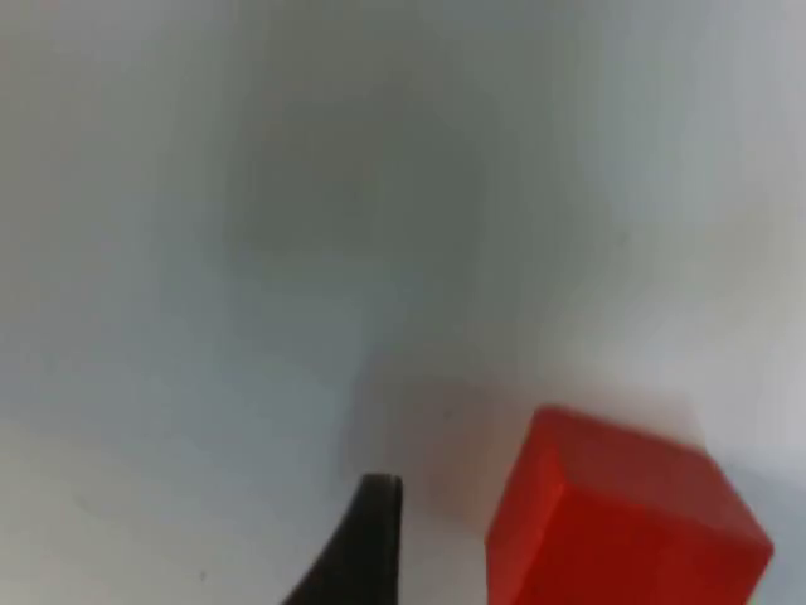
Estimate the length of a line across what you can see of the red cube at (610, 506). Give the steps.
Physical span ~ 6.5 cm
Edge pixels: (499, 506), (746, 506)
Apparent span = 746 - 499 = 247 px
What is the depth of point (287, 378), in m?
0.22
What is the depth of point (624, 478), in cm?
17.8
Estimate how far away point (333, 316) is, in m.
0.22
